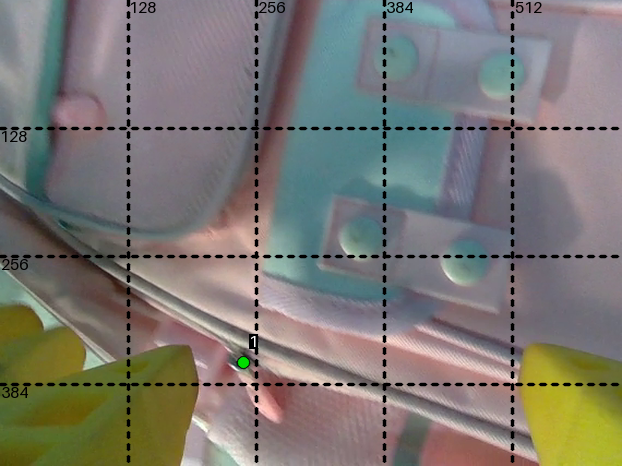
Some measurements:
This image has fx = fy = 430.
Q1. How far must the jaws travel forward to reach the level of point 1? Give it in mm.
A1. 56

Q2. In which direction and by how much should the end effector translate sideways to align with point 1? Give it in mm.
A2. left 45

